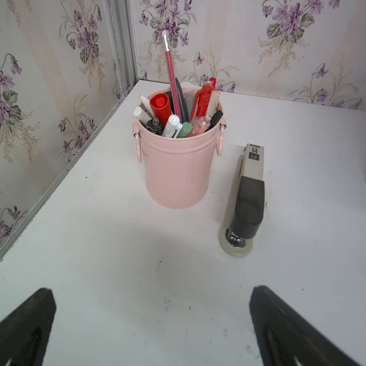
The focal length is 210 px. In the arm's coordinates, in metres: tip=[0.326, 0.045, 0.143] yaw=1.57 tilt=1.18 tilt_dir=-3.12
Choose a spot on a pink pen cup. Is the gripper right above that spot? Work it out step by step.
Pink pen cup: pixel (176, 168)
Where the gripper would land: (162, 334)
Offset right in the image: about 0.021 m
Offset up in the image: about 0.130 m
Image right, in the arm's axes = (cos(yaw), sin(yaw)) = (cos(1.57), sin(1.57)) = (0.001, 1.000)
Image up, in the arm's axes = (-sin(yaw), cos(yaw)) = (-1.000, 0.001)
Move = offset right * image right + offset up * image up = 0.021 * (0.001, 1.000) + 0.130 * (-1.000, 0.001) = (-0.130, 0.021) m
New position = tip + move = (0.326, 0.045) + (-0.130, 0.021) = (0.196, 0.066) m
Distance to move = sqrt((-0.130)^2 + 0.021^2) = 0.132 m
Lined up (within 0.02 m)? 0.132 >= 0.02, so no
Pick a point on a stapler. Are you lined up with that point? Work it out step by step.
Stapler: pixel (247, 195)
Where the gripper would land: (162, 334)
Offset right in the image: about 0.095 m
Offset up in the image: about 0.107 m
Image right, in the arm's axes = (cos(yaw), sin(yaw)) = (cos(1.57), sin(1.57)) = (0.001, 1.000)
Image up, in the arm's axes = (-sin(yaw), cos(yaw)) = (-1.000, 0.001)
Move = offset right * image right + offset up * image up = 0.095 * (0.001, 1.000) + 0.107 * (-1.000, 0.001) = (-0.107, 0.095) m
New position = tip + move = (0.326, 0.045) + (-0.107, 0.095) = (0.219, 0.140) m
Distance to move = sqrt((-0.107)^2 + 0.095^2) = 0.143 m
Lined up (within 0.02 m)? 0.143 >= 0.02, so no
